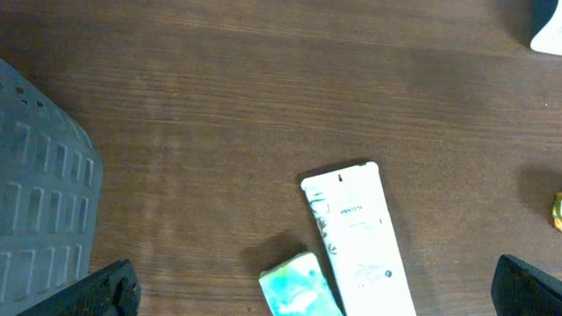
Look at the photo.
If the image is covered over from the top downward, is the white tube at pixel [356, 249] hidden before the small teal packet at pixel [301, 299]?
yes
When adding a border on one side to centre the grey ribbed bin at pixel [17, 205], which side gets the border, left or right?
left
